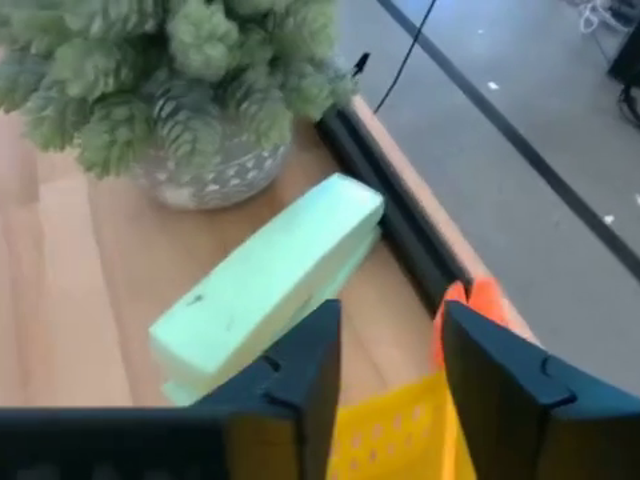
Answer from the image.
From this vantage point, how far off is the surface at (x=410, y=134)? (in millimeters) 1516 mm
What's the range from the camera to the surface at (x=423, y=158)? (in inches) 56.8 in
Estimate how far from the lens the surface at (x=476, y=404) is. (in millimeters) 81 mm
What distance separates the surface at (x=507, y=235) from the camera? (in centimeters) 125.5 cm
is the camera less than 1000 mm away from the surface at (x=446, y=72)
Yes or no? no
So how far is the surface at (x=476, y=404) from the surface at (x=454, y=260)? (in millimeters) 120 mm
